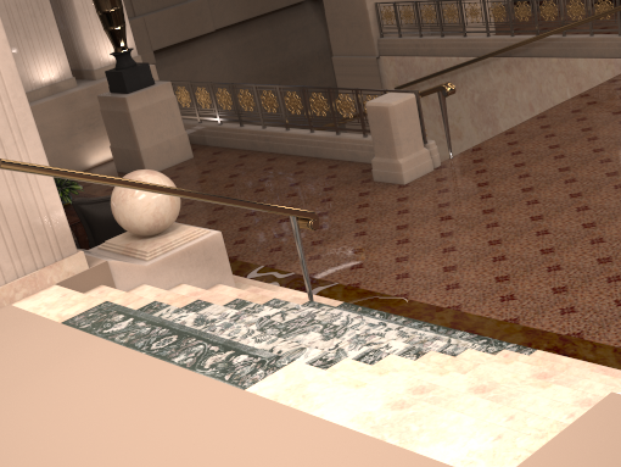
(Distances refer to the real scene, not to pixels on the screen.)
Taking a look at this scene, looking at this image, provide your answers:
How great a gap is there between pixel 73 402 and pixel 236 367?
836 mm

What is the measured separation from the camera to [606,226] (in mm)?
8709

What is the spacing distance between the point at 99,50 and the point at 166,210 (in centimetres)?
715

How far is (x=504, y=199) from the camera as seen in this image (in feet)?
32.2

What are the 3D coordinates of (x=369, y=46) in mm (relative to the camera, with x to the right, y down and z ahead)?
(942, -2903, 17327)

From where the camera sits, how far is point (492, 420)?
183 inches

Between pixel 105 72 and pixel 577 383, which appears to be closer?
pixel 577 383

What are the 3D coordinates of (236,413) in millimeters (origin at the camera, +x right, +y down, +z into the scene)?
(-340, 829, 4907)

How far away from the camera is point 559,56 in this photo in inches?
578

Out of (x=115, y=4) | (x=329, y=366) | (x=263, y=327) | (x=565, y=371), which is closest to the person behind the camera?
(x=329, y=366)

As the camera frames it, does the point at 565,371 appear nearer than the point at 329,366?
No

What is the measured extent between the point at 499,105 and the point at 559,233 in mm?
7250

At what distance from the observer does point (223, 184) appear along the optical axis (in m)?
12.2

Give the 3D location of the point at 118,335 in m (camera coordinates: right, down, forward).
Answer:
(-1.08, 0.58, 6.09)

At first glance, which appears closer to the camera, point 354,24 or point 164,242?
point 164,242

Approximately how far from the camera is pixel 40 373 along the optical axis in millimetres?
5821

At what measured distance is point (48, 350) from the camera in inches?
240

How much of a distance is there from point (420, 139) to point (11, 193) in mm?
5052

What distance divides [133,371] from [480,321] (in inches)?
113

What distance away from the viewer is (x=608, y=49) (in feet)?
46.2

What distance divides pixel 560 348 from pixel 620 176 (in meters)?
3.35

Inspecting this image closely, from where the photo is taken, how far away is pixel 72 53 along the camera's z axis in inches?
579

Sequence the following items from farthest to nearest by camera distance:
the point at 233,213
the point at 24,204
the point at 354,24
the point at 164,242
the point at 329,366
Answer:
the point at 354,24, the point at 233,213, the point at 164,242, the point at 24,204, the point at 329,366
